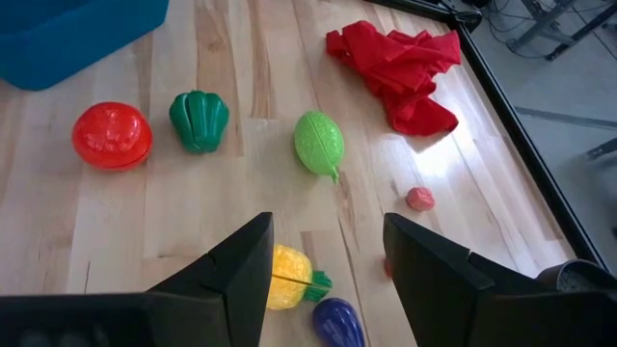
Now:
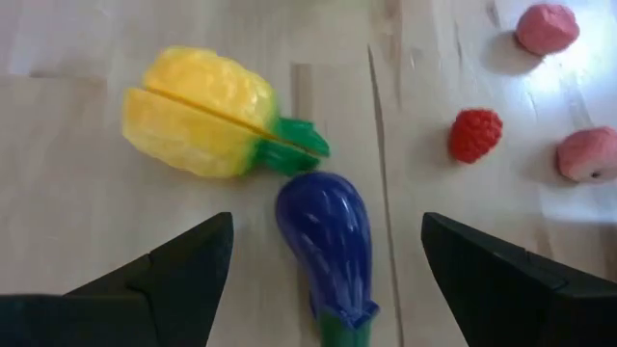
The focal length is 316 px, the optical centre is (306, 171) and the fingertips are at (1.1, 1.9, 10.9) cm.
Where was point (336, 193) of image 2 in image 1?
[344, 309]
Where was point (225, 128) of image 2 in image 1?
[294, 286]
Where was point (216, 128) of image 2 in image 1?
[291, 287]
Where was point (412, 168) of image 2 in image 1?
[369, 286]
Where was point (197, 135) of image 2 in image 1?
[282, 292]
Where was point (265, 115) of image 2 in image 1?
[309, 275]
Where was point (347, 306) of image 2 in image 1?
out of view
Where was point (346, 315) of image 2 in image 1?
out of view
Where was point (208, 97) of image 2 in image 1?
[288, 273]
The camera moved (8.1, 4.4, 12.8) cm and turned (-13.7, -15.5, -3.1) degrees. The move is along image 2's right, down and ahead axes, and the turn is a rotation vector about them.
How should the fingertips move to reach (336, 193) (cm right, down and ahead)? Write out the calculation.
Same point in image 1: (344, 309)
Lens distortion: small
With the camera's turn undone = (344, 309) rotated by (13.7, 15.5, 3.1) degrees = (424, 236)
Parallax in x = 424 - 336 = 88 px
Pixels from centre = 424 - 306 = 118 px
Depth = (focal length * move right - pixels from centre * move ahead) / parallax = (316 * 8.1 - 118 * 12.8) / 88 = (2559.6 - 1510.4) / 88 = 1049.2 / 88 = 11.9 cm
Right of the camera = (x - centre x) * depth / focal length = (336 - 306) * 11.9 / 316 = 1.1 cm
Down from the camera = (y - centre y) * depth / focal length = (193 - 171) * 11.9 / 316 = 0.8 cm
Offset = (right, down, depth) - fingertips = (1.1, 0.8, 11.9) - (1.1, 1.9, 10.9) = (0.0, -1.1, 1.0) cm
Between the fingers? maybe
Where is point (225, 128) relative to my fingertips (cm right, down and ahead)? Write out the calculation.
Same point in image 1: (294, 286)
Lens distortion: small
With the camera's turn undone = (294, 286) rotated by (13.7, 15.5, 3.1) degrees = (375, 209)
Parallax in x = 375 - 225 = 150 px
Pixels from centre = 375 - 306 = 69 px
Depth = (focal length * move right - pixels from centre * move ahead) / parallax = (316 * 8.1 - 69 * 12.8) / 150 = (2559.6 - 883.2) / 150 = 1676.4 / 150 = 11.2 cm
Right of the camera = (x - centre x) * depth / focal length = (225 - 306) * 11.2 / 316 = -2.9 cm
Down from the camera = (y - centre y) * depth / focal length = (128 - 171) * 11.2 / 316 = -1.5 cm
Offset = (right, down, depth) - fingertips = (-2.9, -1.5, 11.2) - (1.1, 1.9, 10.9) = (-4.0, -3.4, 0.3) cm
Between the fingers? no
